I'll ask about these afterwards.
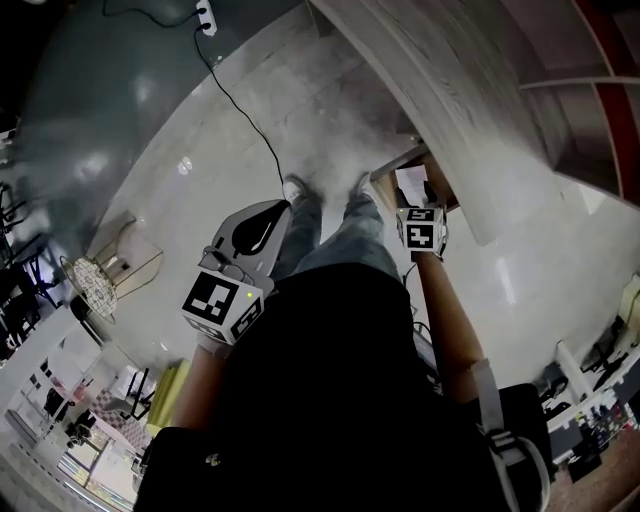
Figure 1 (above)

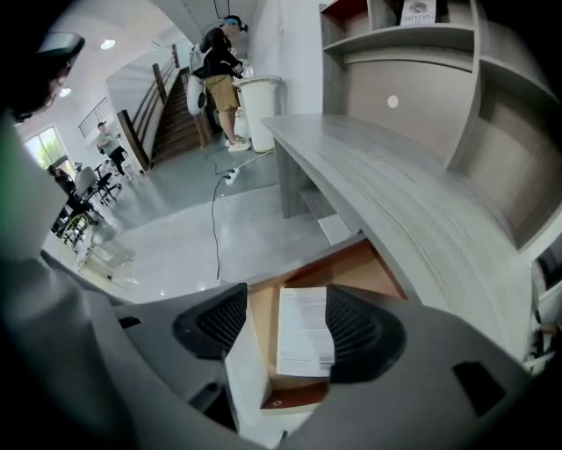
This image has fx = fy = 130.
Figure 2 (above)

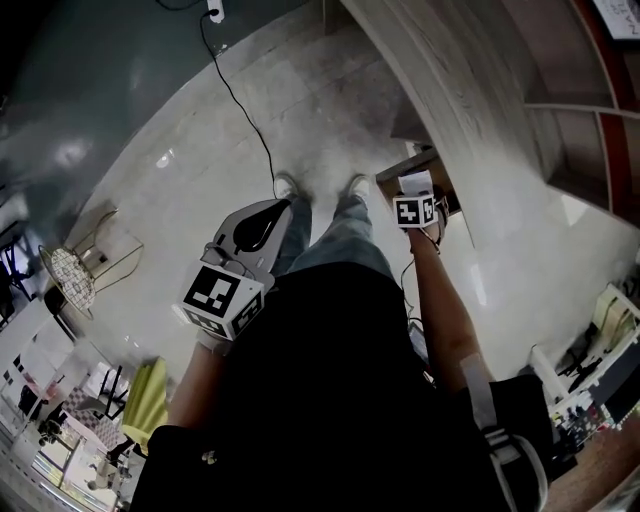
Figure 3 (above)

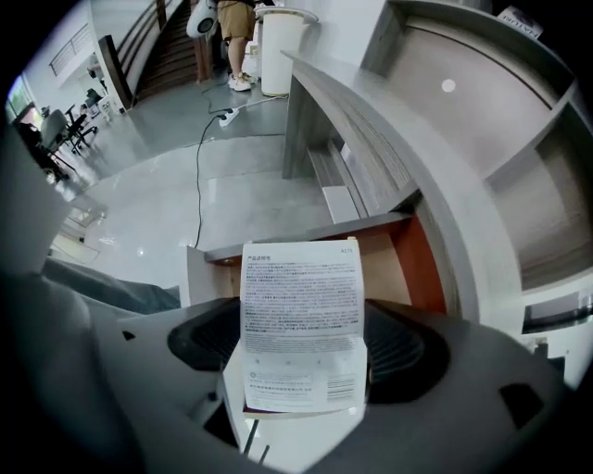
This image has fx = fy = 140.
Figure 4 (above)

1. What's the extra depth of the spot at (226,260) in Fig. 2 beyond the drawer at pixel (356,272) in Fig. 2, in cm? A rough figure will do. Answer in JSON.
{"value_cm": 70}
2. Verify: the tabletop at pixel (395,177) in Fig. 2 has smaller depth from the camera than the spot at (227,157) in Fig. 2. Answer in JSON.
{"value": true}
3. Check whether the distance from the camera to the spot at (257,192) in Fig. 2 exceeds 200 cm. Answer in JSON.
{"value": false}
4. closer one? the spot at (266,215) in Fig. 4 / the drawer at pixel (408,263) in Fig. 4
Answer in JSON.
{"value": "drawer at pixel (408,263) in Fig. 4"}
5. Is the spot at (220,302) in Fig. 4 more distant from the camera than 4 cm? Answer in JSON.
{"value": true}
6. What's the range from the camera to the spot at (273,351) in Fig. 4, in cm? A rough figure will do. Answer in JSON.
{"value_cm": 7}
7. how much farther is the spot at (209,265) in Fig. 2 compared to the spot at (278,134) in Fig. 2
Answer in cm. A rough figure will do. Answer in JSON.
{"value_cm": 55}
